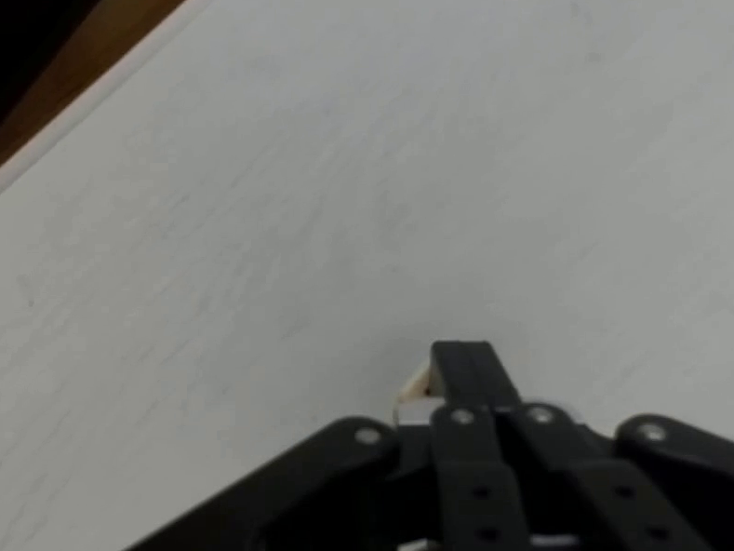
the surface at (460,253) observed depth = 0.174 meters.
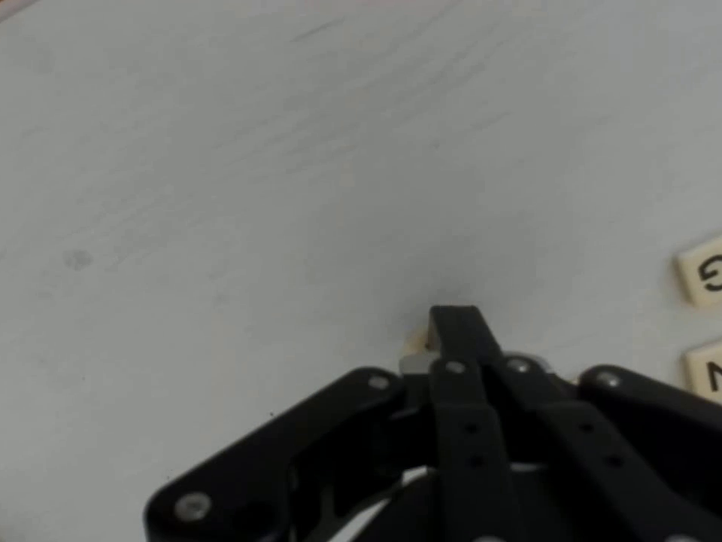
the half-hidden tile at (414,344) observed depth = 0.179 meters.
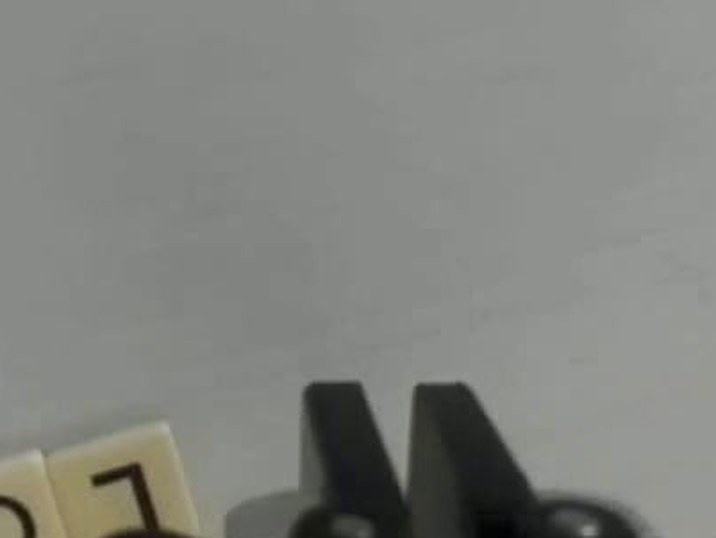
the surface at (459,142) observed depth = 0.186 meters.
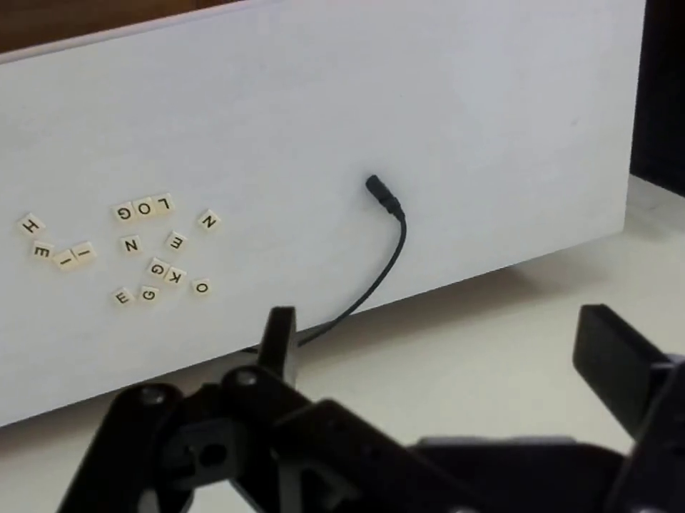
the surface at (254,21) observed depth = 0.473 meters.
